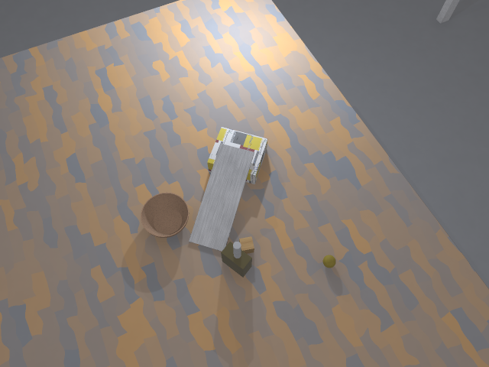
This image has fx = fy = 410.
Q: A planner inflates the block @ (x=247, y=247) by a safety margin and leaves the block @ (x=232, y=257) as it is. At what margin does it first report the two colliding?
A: 0.8cm.
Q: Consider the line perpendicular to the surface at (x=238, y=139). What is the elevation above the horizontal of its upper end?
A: 90°.
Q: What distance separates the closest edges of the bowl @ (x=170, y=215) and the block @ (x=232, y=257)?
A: 10.9cm.
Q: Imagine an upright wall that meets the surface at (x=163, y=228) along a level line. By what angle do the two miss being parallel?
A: 89°.
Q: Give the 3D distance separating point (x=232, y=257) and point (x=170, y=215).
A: 20.4cm.
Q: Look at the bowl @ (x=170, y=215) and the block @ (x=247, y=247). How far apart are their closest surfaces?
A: 12.5cm.
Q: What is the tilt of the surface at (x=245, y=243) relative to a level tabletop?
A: 0°.
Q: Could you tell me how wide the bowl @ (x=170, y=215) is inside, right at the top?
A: 10.6cm.
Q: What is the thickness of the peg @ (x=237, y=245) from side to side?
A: 1.6cm.
